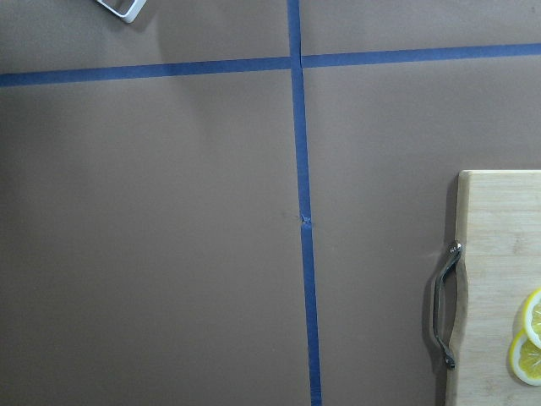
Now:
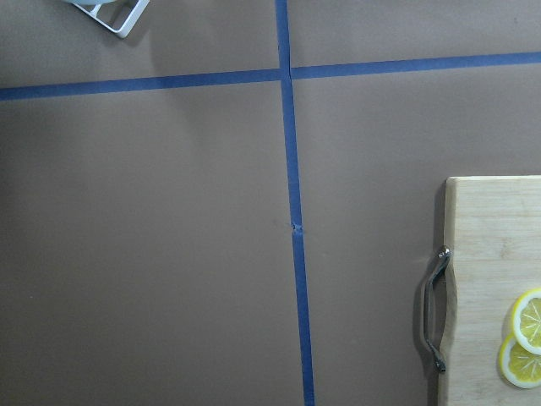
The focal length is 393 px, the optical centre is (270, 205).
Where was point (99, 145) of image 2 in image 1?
[104, 134]
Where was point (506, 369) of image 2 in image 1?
[516, 366]
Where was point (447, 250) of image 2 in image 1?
[459, 245]
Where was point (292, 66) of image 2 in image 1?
[303, 54]
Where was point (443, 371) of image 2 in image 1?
[452, 367]
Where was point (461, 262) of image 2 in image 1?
[472, 257]
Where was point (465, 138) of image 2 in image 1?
[479, 130]
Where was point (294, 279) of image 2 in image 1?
[302, 273]
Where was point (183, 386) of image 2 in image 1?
[187, 380]
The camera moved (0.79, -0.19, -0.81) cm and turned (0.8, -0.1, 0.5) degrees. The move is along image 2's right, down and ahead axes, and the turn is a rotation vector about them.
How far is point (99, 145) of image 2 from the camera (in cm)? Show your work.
In image 1: (104, 134)
Lens distortion: small
Without the rotation = (104, 134) rotated by (-0.8, 0.1, -0.5) degrees = (105, 141)
Disparity in x = 105 - 99 = 6 px, too small to triangulate
Estimated depth: about 33.5 cm
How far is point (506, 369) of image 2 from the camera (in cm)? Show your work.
In image 1: (516, 366)
Lens distortion: small
Without the rotation = (516, 366) rotated by (-0.8, 0.1, -0.5) degrees = (520, 370)
Disparity in x = 520 - 506 = 14 px
Pixels from centre = 520 - 270 = 250 px
Depth = (focal length * move right - pixels from centre * move ahead) / disparity = (393 * 0.79 - 250 * (-0.81)) / 14 = (310.47 - (-202.5)) / 14 = 512.97 / 14 = 36.6 cm
